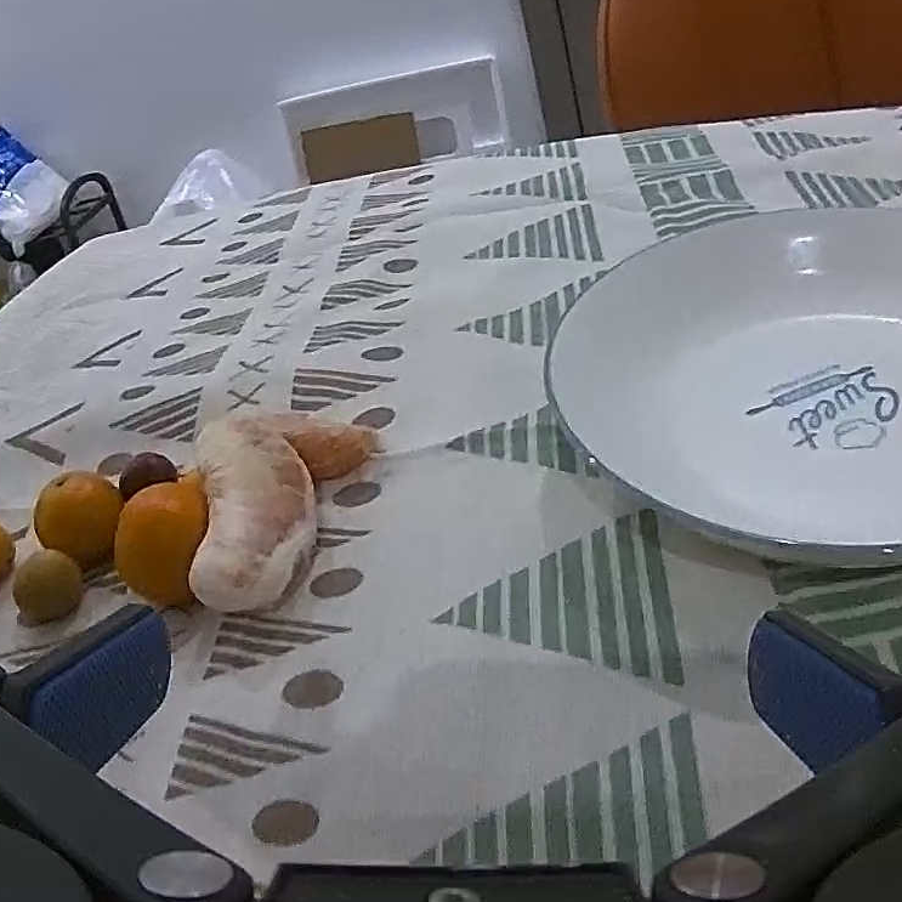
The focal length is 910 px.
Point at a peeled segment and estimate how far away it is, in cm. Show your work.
Position in the image: (262, 525)
Opposite edges: (209, 511), (316, 516)
Apparent span = √((316 − 209)² + (516 − 511)²) = 107 px
Physical span ≈ 3.8 cm
Distance = focal length × physical span ÷ apparent span = 910 × 3.8 ÷ 107 = 32.3 cm
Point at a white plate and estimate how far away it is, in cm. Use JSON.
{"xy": [823, 387], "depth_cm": 31.8}
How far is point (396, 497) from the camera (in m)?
0.33
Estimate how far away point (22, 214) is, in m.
1.81
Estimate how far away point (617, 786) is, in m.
0.21
